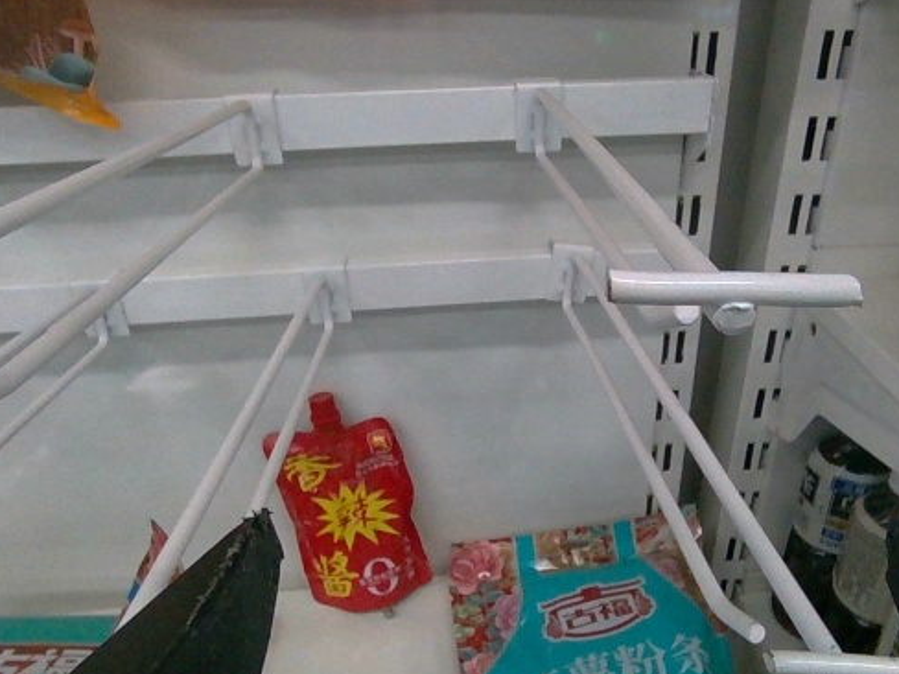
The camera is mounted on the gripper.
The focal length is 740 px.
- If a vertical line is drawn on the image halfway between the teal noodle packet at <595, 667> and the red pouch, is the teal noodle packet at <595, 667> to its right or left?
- Right.
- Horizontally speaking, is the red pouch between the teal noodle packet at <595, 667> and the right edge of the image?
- No.
